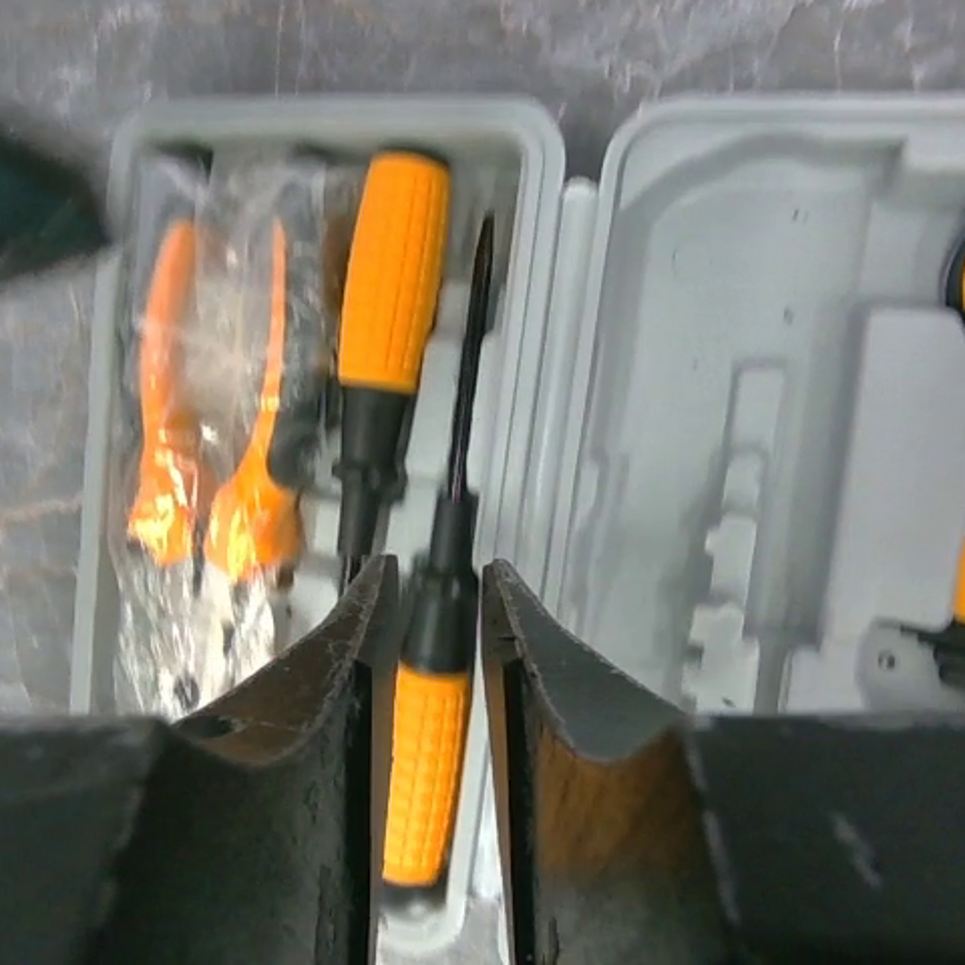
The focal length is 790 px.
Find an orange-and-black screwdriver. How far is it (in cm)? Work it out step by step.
Position in the image: (433, 688)
Endpoints: (413, 887), (481, 229)
Span in the image = sqrt((481 - 413)**2 + (887 - 229)**2) = 662 px
True span ~ 15.7 cm
Depth = focal length * true span / span in the image = 790 * 15.7 / 662 = 18.7 cm
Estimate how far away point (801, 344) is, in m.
0.170
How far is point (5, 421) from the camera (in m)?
0.252
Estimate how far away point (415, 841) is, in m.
0.187
